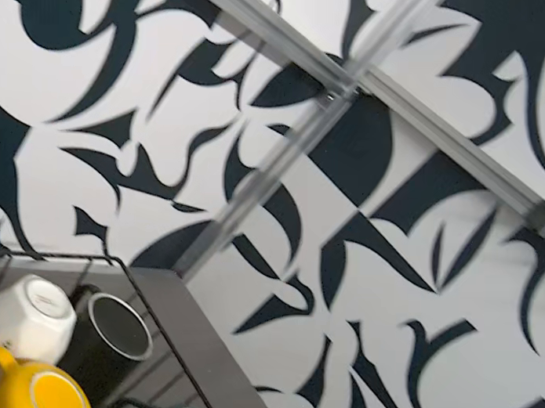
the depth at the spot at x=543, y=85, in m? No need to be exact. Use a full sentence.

Measured from the camera, the spot at x=543, y=85 is 0.86 m away.

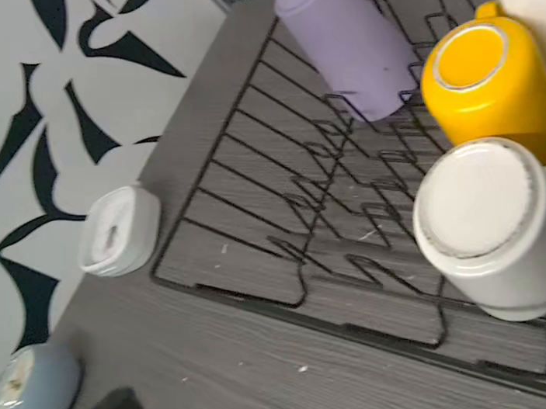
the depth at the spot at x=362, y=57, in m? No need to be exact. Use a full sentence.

Measured from the camera, the spot at x=362, y=57 is 0.44 m away.

